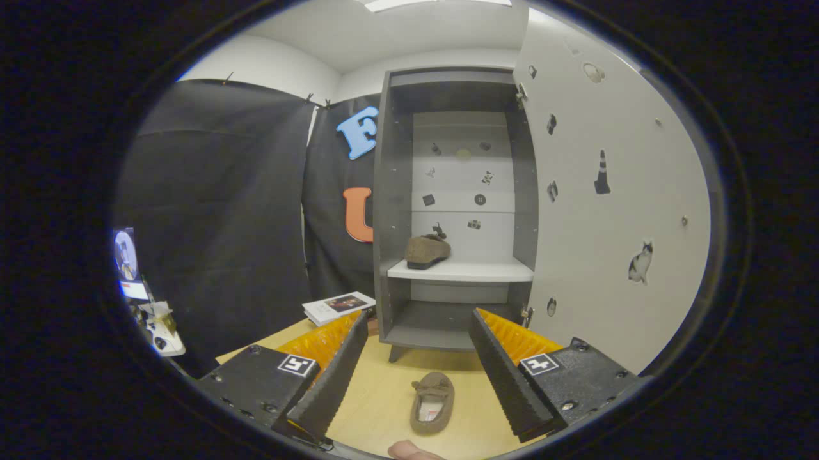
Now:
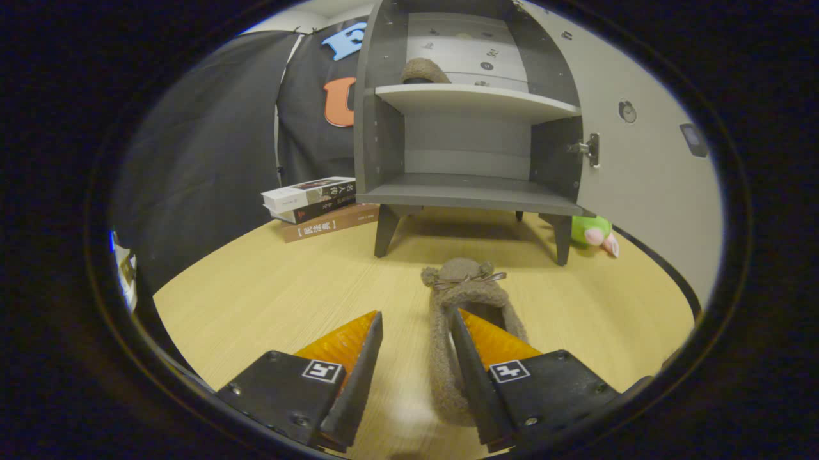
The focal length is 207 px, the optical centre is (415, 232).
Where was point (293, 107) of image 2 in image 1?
[316, 210]
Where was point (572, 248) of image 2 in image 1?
hidden
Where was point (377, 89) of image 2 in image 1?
[388, 269]
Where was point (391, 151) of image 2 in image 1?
[400, 298]
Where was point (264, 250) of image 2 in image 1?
hidden
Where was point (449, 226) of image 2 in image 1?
hidden
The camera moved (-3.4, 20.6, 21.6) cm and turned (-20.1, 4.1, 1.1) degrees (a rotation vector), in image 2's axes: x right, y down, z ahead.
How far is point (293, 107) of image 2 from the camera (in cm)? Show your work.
Match in image 1: (316, 210)
Lens distortion: too large to triangulate
Depth by eye ≈ 63.7 cm
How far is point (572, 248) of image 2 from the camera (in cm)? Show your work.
Match in image 1: hidden, so can't triangulate
Depth by eye ≈ 37.3 cm
